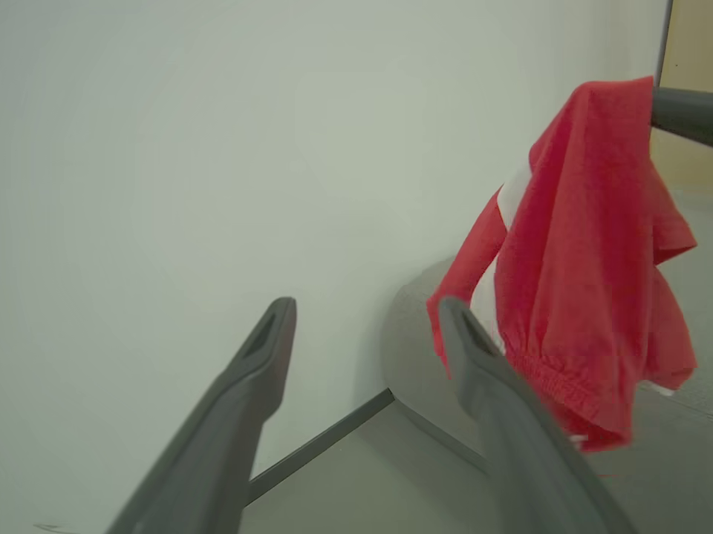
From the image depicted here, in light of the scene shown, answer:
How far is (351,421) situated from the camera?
0.762 m

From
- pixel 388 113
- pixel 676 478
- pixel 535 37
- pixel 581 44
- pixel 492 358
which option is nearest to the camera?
pixel 492 358

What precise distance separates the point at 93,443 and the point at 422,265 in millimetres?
603

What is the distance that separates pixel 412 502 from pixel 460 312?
0.665 meters

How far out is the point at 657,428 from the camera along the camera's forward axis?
14.12 inches

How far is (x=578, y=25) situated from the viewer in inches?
35.82

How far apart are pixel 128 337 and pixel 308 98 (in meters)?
0.389

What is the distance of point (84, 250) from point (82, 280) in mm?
35

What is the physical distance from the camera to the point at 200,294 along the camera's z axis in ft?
1.622

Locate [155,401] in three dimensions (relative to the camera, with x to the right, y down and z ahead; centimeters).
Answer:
(-26.6, 17.9, 49.3)

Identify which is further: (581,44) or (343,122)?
(581,44)

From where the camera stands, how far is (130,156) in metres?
0.402

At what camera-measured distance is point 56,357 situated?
410 millimetres

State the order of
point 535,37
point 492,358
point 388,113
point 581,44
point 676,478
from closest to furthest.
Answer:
point 492,358
point 676,478
point 388,113
point 535,37
point 581,44

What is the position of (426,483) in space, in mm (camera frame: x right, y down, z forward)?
(126, 391, 653)

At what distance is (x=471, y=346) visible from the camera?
0.272 ft

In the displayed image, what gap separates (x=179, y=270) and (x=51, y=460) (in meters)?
0.265

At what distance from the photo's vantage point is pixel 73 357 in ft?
1.378

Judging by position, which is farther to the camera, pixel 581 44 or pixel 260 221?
pixel 581 44

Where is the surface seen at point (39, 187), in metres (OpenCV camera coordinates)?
(-0.314, -0.079, 0.362)

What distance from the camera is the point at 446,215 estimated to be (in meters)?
0.774

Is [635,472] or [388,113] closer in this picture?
[635,472]

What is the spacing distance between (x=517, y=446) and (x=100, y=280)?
1.560ft
